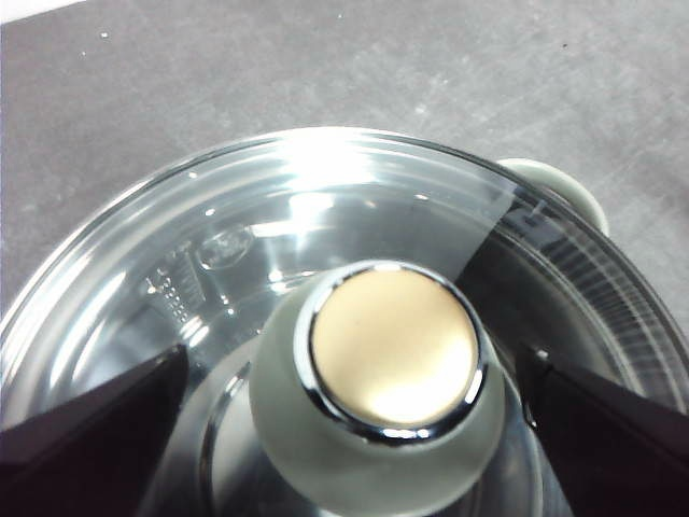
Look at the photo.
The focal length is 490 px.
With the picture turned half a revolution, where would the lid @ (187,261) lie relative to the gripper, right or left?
Right.
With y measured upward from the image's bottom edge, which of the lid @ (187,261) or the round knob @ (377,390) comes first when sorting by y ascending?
The round knob.
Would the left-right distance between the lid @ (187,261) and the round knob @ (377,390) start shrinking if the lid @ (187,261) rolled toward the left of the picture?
No.
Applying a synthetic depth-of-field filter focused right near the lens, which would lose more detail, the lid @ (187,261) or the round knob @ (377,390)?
The lid.
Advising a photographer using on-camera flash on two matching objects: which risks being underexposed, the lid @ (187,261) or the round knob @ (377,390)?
The lid.
